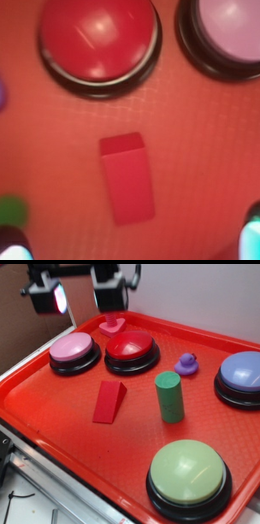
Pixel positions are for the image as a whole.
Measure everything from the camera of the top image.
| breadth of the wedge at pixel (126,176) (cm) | 3.1 |
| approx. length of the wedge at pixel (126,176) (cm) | 6.5 |
